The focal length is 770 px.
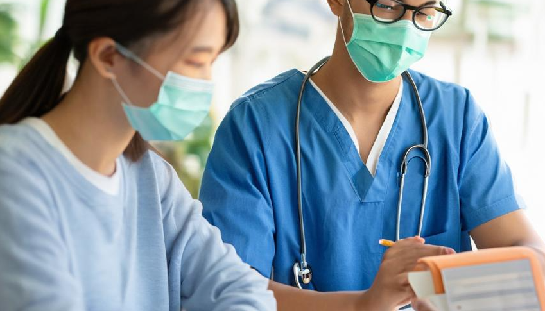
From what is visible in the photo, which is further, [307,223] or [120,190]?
[307,223]

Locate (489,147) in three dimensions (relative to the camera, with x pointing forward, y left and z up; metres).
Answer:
(1.76, -0.50, 0.02)

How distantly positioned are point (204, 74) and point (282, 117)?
54 cm

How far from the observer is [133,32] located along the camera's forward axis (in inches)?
44.1

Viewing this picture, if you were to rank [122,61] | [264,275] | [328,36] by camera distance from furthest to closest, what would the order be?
[328,36]
[264,275]
[122,61]

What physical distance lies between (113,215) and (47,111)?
189 mm

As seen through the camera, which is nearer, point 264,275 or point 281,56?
point 264,275

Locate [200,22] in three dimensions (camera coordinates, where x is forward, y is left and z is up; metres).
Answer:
(1.15, 0.11, 0.20)

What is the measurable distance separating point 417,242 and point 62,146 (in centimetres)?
67

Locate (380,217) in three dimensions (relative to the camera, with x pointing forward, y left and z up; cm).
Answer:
(168, -24, -14)

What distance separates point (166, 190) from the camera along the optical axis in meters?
1.36

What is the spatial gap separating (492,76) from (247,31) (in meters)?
1.24

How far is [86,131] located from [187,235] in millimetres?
287

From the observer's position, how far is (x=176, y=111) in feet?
3.89

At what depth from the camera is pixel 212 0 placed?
1.16 meters

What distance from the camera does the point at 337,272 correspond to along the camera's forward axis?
1.65 m

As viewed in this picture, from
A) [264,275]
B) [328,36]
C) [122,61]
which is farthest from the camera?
[328,36]

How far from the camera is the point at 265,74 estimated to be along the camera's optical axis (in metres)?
4.06

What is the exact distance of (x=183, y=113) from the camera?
3.93 feet

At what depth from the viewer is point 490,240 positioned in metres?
1.70

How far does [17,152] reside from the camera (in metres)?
1.08

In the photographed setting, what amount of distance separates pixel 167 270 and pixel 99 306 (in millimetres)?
176
